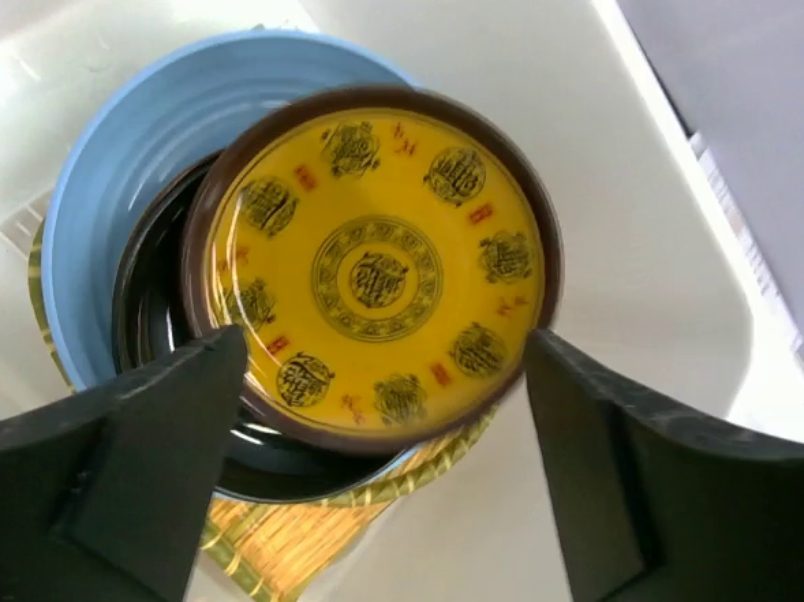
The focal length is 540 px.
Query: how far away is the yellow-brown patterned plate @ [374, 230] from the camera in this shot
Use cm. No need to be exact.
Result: 20 centimeters.
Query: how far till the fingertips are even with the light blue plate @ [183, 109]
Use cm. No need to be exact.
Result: 10 centimeters.
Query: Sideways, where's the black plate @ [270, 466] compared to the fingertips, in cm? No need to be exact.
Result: 5 centimeters left.
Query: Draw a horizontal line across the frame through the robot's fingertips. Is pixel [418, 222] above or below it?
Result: Above.
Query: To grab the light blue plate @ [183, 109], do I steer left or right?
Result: Left.
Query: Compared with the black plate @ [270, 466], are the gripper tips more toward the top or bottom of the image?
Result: Top.
